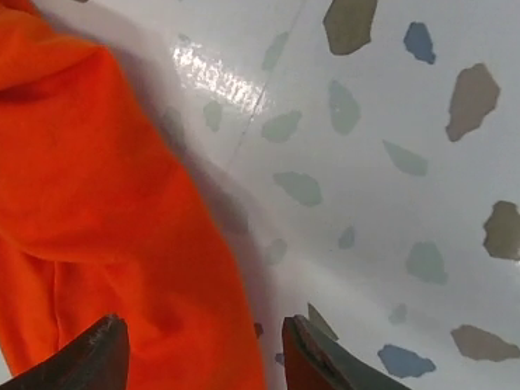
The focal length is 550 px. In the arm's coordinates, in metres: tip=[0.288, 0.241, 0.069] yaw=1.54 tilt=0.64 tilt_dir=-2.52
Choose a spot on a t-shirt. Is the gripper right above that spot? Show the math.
T-shirt: pixel (30, 152)
Spot straight below the gripper: (269, 255)
Error right in the image ≈ -0.070 m
Error up in the image ≈ 0.038 m
Image right, in the arm's axes = (cos(yaw), sin(yaw)) = (cos(1.54), sin(1.54)) = (0.031, 1.000)
Image up, in the arm's axes = (-sin(yaw), cos(yaw)) = (-1.000, 0.031)
Move = error right × image right + error up × image up = -0.070 × (0.031, 1.000) + 0.038 × (-1.000, 0.031) = (-0.040, -0.069) m
Target = tip + move = (0.288, 0.241) + (-0.040, -0.069) = (0.248, 0.172) m
Length of the move = √((-0.040)² + (-0.069)²) = 0.080 m
Lined up (within 0.02 m)? 0.080 ≥ 0.02, so no
